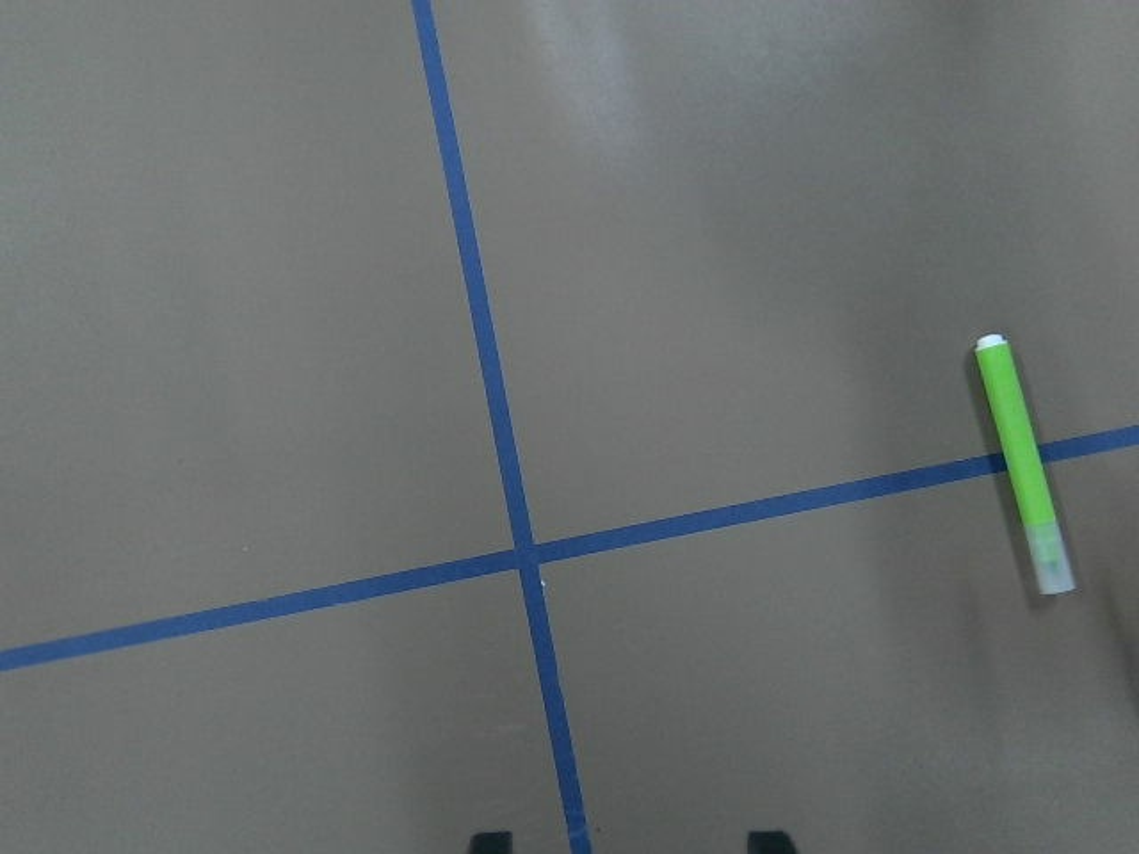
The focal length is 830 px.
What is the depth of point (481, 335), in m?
0.429
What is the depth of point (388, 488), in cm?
42.0
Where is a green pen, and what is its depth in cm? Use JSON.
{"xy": [993, 354], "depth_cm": 41.8}
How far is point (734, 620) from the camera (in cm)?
41.8
